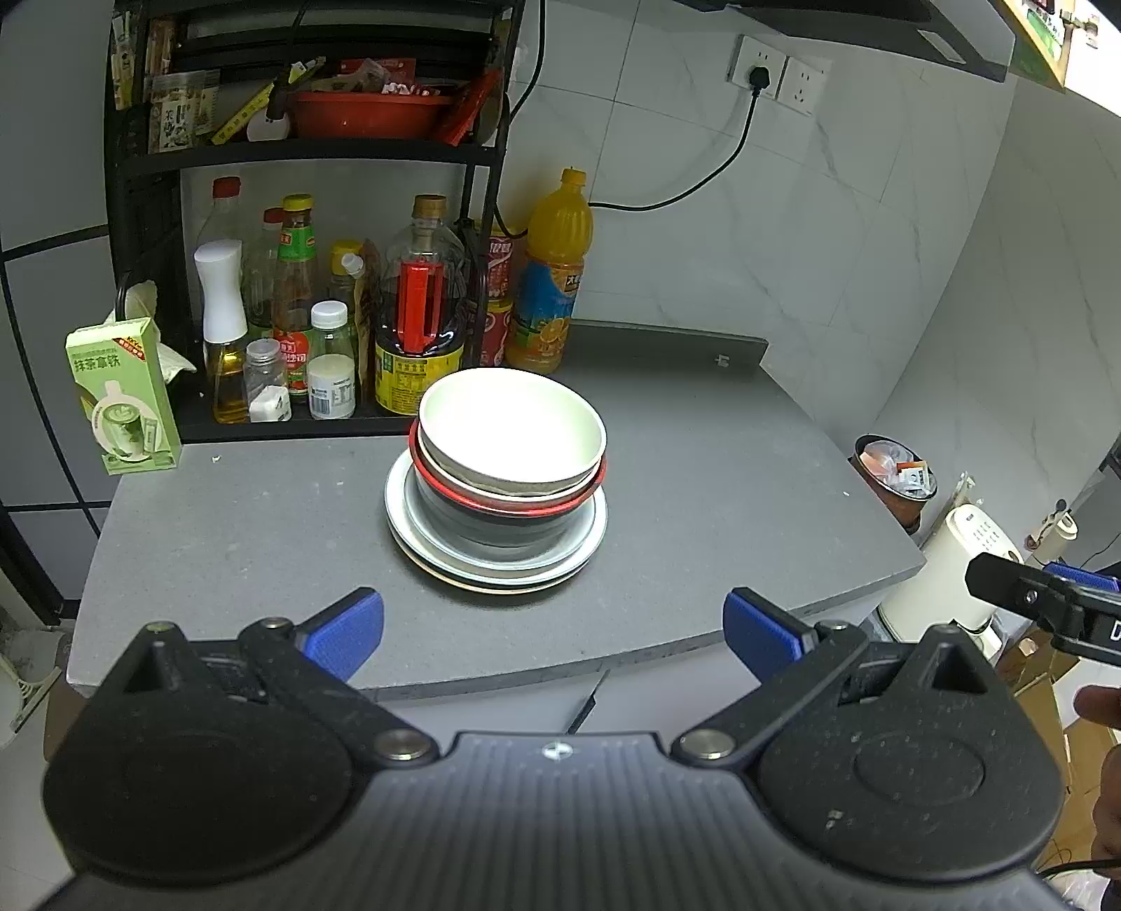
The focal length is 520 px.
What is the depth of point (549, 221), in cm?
58.5
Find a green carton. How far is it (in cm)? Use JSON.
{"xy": [114, 359], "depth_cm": 34.7}
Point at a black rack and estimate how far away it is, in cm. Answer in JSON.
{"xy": [153, 238], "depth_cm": 44.6}
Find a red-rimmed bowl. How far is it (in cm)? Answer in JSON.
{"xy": [426, 472], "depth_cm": 38.7}
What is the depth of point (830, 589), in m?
0.523
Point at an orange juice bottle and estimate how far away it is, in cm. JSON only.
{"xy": [558, 242], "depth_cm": 59.7}
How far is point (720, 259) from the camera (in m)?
0.777
